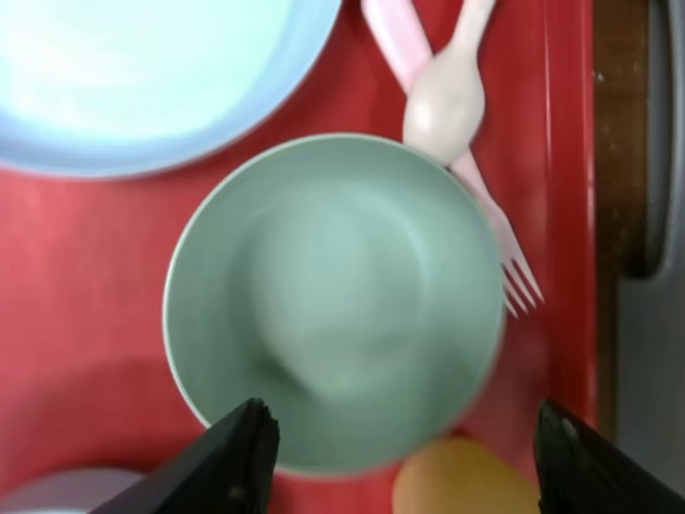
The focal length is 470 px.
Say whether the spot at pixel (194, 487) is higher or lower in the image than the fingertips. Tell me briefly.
In the image, the spot at pixel (194, 487) appears lower than the fingertips.
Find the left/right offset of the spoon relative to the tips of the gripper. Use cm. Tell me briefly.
About 1.7 cm right.
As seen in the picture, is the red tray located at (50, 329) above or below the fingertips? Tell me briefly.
The red tray located at (50, 329) appears above the fingertips in the picture.
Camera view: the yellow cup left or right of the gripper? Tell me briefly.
Right for the yellow cup.
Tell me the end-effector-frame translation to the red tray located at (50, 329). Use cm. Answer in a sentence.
You'd move 13.7 cm left, 3.0 cm down and 7.6 cm forward.
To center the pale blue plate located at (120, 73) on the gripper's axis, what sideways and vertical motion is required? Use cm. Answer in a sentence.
Go 10.6 cm left and 5.9 cm up.
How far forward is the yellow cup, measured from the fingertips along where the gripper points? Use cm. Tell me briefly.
Something like 5.8 cm.
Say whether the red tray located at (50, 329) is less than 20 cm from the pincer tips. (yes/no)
yes
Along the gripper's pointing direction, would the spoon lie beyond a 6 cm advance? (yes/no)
yes
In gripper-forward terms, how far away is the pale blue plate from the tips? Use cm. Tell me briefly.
Close to 11.3 cm.
